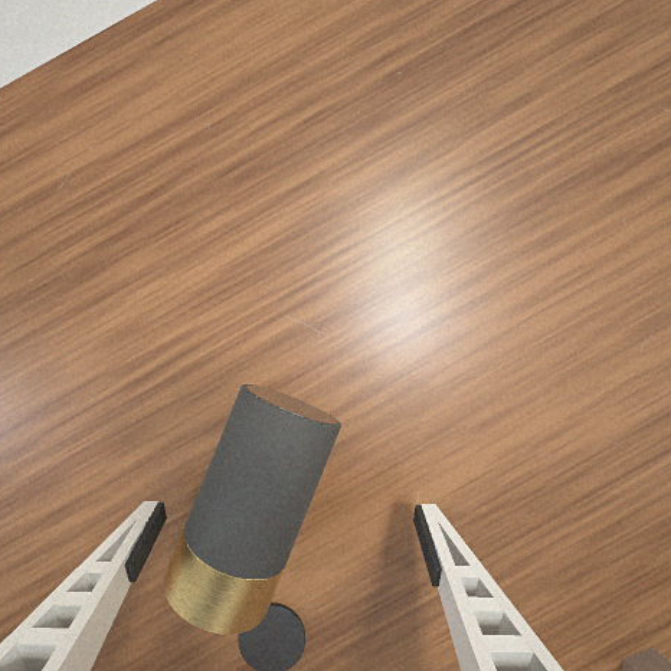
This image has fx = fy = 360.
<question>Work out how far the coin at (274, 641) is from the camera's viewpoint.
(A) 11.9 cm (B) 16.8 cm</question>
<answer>A</answer>
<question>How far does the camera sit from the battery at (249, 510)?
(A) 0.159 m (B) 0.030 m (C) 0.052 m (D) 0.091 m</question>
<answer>D</answer>
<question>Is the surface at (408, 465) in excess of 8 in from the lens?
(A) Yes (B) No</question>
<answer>B</answer>
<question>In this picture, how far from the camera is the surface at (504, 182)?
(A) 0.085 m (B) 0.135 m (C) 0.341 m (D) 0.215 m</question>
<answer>B</answer>
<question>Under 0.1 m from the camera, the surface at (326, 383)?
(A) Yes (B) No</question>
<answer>B</answer>
